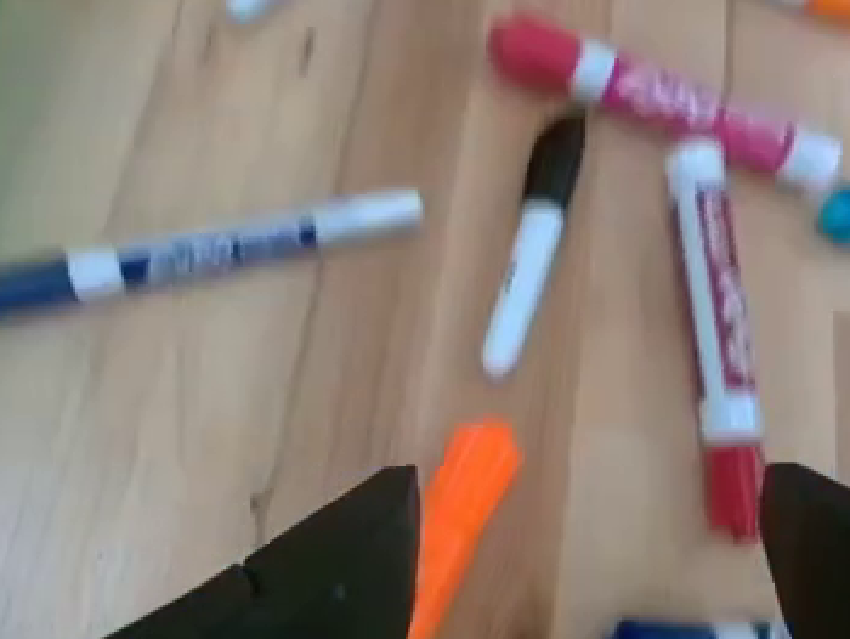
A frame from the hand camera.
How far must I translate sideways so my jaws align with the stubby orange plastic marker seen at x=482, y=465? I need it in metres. 0.022 m to the left
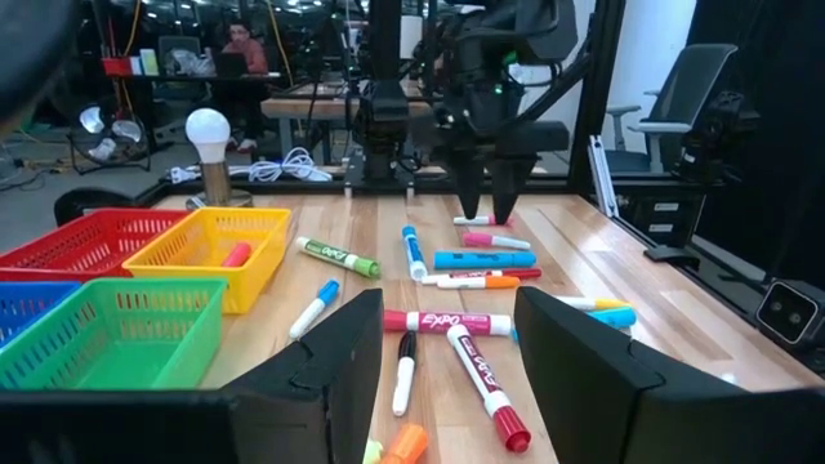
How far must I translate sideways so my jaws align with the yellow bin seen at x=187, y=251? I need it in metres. 0.265 m to the left
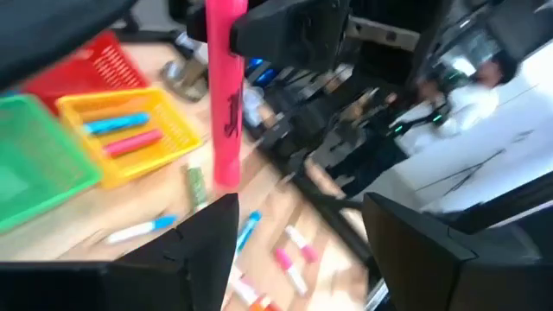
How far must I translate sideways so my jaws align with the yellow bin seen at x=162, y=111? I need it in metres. 0.195 m to the left
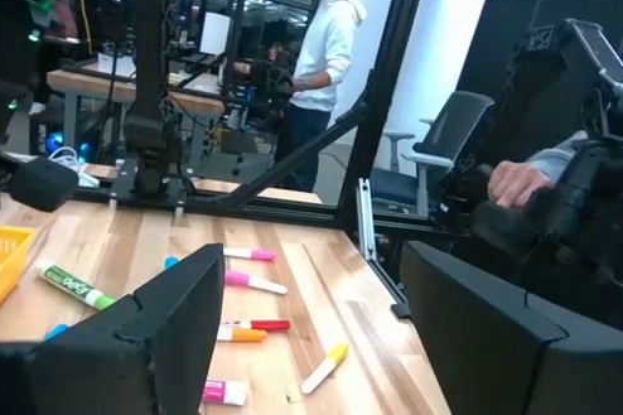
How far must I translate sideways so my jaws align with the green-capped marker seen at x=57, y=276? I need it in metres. 0.257 m to the left
